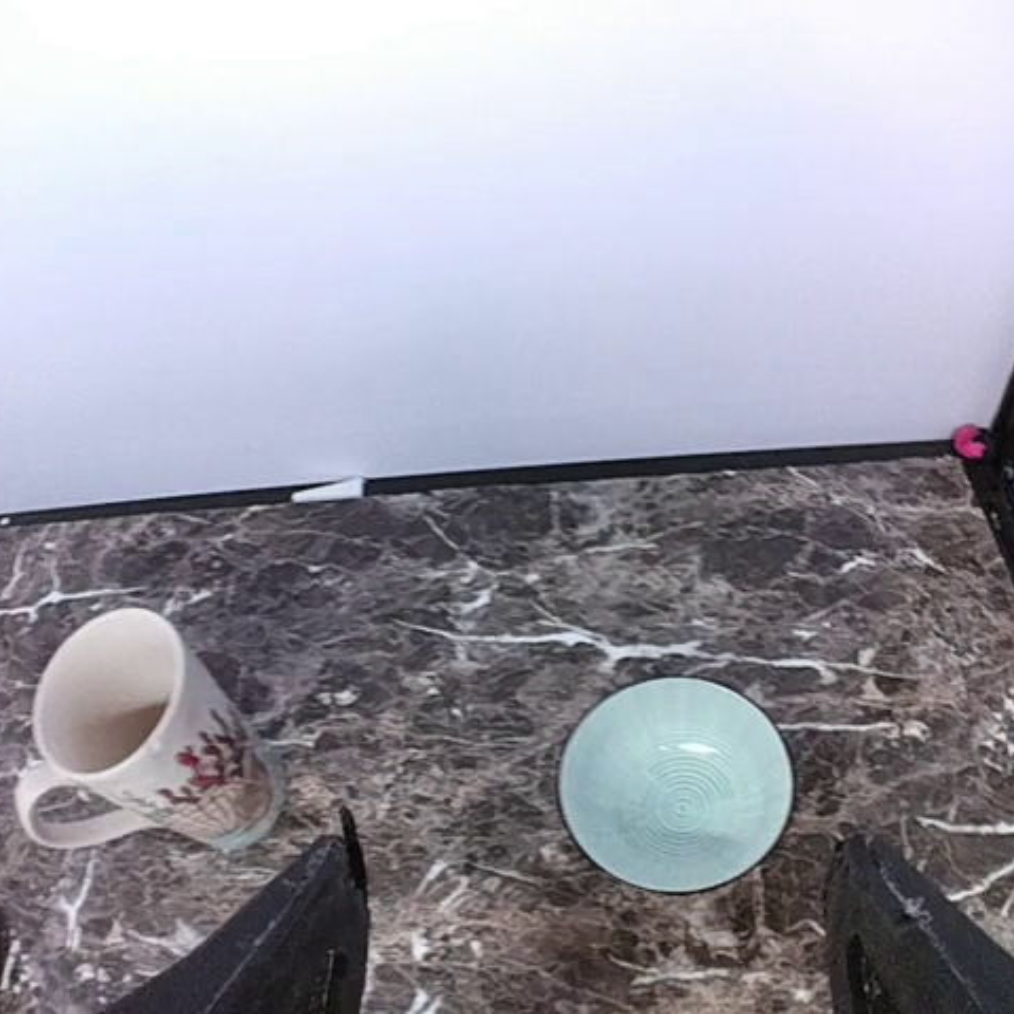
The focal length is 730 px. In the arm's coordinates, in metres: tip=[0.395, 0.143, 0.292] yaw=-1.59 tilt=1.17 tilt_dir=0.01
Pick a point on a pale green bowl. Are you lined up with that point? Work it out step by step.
Pale green bowl: pixel (677, 770)
Going straight down, the gripper lands at: (634, 993)
Offset right in the image ≈ 0.025 m
Offset up in the image ≈ 0.112 m
Image right, in the arm's axes = (cos(yaw), sin(yaw)) = (cos(-1.59), sin(-1.59)) = (-0.019, -1.000)
Image up, in the arm's axes = (-sin(yaw), cos(yaw)) = (1.000, -0.019)
Move = offset right × image right + offset up × image up = 0.025 × (-0.019, -1.000) + 0.112 × (1.000, -0.019) = (0.112, -0.027) m
New position = tip + move = (0.395, 0.143) + (0.112, -0.027) = (0.507, 0.116) m
Distance to move = √(0.112² + (-0.027)²) = 0.115 m
Lined up (within 0.02 m)? 0.115 ≥ 0.02, so no
